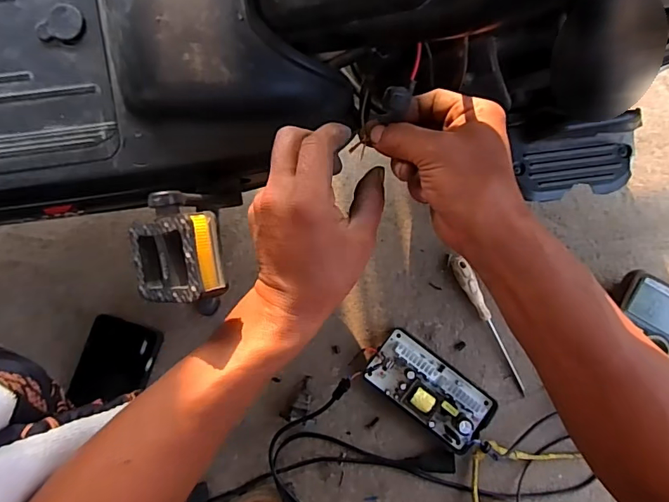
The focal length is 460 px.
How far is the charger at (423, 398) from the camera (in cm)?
60.7
